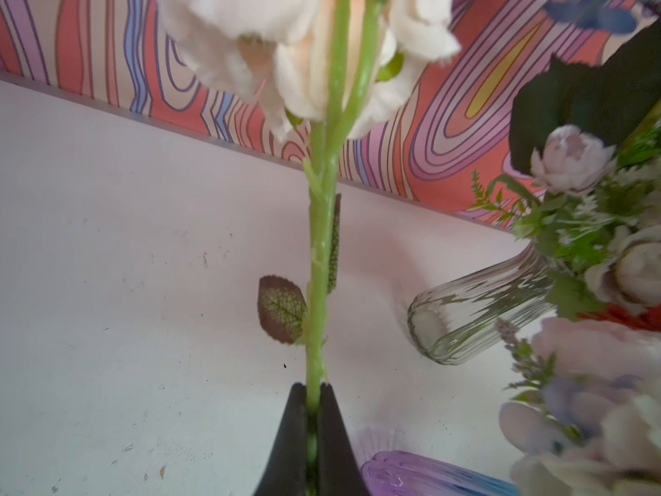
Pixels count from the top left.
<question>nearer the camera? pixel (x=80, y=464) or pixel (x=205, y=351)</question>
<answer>pixel (x=80, y=464)</answer>
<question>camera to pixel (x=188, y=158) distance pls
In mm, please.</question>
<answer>412 millimetres</answer>
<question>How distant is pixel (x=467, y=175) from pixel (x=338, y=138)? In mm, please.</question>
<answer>642 millimetres</answer>
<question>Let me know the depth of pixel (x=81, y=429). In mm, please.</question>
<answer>219 millimetres</answer>
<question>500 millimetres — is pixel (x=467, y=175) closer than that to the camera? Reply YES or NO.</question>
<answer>NO</answer>
